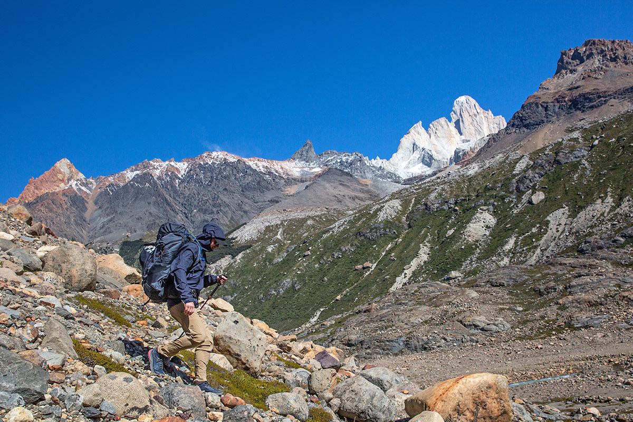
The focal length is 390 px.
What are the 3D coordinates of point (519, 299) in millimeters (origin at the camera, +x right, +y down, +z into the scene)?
(41105, 17967, 79562)

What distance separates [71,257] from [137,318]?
432 cm

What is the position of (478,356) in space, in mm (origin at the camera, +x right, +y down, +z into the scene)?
(22502, 20300, 54781)

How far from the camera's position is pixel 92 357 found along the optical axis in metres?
9.77

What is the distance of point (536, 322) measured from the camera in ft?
212

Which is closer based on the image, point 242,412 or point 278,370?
point 242,412

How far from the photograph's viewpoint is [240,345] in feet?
49.3

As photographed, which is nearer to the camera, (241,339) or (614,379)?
(241,339)

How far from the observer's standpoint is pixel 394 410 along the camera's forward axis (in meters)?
14.2

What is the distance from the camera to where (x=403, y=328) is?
249ft

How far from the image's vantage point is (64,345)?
30.8 feet

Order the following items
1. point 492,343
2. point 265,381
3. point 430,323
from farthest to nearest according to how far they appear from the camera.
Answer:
point 430,323
point 492,343
point 265,381

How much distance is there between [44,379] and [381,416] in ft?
34.1

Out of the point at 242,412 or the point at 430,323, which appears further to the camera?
the point at 430,323

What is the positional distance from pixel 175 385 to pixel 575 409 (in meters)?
27.8

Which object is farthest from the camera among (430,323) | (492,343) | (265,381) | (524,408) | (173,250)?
(430,323)

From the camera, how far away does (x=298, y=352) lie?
23.4 m

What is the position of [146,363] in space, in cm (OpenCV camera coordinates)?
(-479, 432, 1112)

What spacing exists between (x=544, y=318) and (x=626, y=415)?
4701cm

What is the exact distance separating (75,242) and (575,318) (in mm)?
65262

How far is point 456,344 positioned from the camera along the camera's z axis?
65.4 m

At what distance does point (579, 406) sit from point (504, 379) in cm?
1878

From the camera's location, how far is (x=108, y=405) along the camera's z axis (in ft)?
26.2
